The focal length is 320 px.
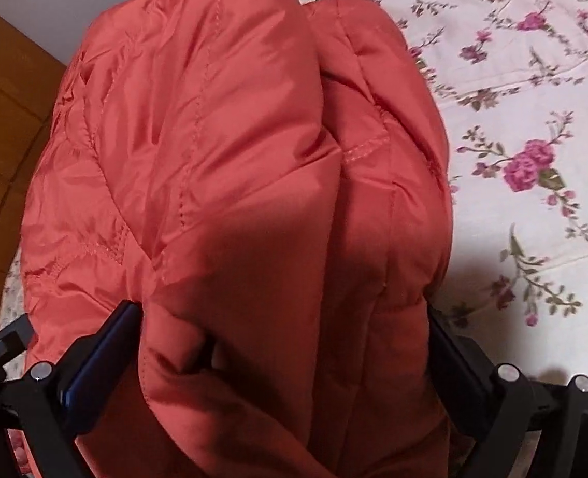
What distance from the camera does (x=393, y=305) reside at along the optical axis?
0.104m

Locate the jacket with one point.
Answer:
[232, 180]

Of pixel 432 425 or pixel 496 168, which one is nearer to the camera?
pixel 432 425

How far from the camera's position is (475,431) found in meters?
0.066

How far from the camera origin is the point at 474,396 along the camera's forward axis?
7.1cm

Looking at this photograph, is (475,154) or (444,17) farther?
(444,17)

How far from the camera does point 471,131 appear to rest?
0.149 meters

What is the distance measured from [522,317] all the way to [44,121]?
6.197 ft

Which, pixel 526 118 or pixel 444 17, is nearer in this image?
pixel 526 118

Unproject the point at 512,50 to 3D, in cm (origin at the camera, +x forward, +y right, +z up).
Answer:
(14.5, 14.7, 11.9)

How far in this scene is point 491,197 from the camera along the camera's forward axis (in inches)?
5.15

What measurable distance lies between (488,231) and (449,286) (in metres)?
0.031

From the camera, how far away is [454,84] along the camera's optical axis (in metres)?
0.166

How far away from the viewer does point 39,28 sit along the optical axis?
1.037 meters

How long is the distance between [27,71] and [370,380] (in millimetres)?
2018

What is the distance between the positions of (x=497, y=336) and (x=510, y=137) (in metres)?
0.100

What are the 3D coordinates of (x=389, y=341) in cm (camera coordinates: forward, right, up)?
(10.1, 3.2, -3.5)

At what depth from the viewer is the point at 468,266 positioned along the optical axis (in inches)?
4.98
